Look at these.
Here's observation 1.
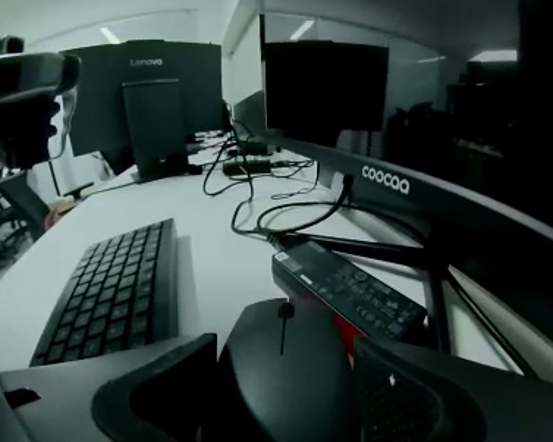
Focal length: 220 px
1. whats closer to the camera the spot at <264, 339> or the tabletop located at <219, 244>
The spot at <264, 339>
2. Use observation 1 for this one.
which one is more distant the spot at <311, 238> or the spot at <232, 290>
The spot at <311, 238>
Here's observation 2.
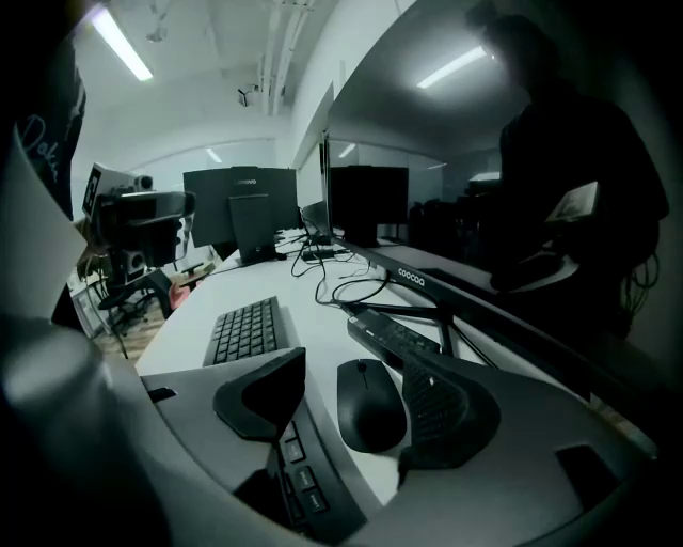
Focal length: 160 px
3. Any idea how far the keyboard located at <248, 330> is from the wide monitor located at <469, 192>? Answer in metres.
Approx. 0.322 m
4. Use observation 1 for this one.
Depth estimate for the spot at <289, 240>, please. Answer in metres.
Approx. 0.243 m
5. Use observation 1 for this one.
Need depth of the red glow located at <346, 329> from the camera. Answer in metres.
Approx. 0.132 m
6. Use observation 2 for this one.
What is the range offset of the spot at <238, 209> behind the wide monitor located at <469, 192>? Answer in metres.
Approx. 0.475 m
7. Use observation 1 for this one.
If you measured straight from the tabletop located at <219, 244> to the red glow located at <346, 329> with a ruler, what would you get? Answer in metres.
Approx. 0.196 m
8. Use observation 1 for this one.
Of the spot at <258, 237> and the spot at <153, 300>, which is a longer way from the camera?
The spot at <258, 237>
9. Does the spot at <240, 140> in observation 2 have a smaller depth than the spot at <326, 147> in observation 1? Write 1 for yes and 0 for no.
0
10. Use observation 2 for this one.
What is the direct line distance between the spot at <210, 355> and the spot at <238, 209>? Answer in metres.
Approx. 0.608 m
